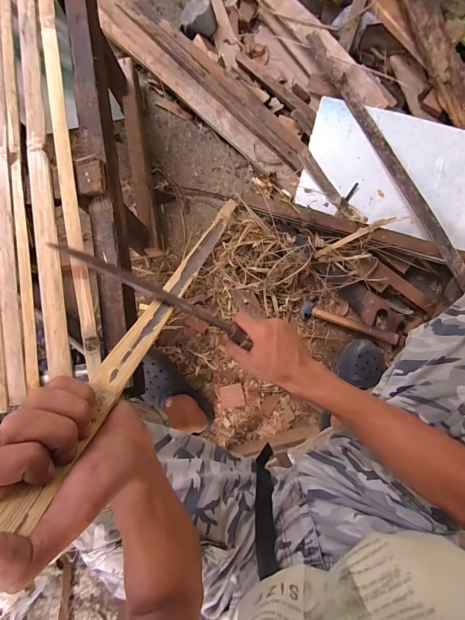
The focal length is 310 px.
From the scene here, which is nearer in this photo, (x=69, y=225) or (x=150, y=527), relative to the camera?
(x=150, y=527)

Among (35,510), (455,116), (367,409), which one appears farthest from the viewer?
(455,116)

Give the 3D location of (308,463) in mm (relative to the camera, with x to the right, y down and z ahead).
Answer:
(121, 243, 484)

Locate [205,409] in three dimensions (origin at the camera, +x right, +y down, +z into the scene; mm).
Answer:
(-72, 272, 842)

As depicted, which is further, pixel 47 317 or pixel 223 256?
pixel 223 256

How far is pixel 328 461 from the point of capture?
49.0 centimetres

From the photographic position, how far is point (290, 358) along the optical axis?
0.395m

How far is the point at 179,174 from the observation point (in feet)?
2.971

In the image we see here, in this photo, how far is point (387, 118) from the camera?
76.9 cm

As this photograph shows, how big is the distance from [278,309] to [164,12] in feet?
3.253

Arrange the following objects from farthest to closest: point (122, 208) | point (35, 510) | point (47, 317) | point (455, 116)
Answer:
1. point (455, 116)
2. point (122, 208)
3. point (47, 317)
4. point (35, 510)

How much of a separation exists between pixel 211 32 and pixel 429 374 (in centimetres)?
109.1

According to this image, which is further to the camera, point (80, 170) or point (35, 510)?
point (80, 170)

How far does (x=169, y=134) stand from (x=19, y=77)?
424 millimetres

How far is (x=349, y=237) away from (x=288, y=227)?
0.549ft

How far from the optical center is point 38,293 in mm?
521

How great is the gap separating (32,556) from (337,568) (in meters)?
0.297

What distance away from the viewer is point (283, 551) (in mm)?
381

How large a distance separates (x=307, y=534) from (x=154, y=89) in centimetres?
114.3

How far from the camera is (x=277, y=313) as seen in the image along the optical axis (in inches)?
32.73

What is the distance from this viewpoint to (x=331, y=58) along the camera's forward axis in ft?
2.585

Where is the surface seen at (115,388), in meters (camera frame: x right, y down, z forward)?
(-0.097, 0.066, 0.258)

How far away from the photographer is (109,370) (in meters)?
0.269
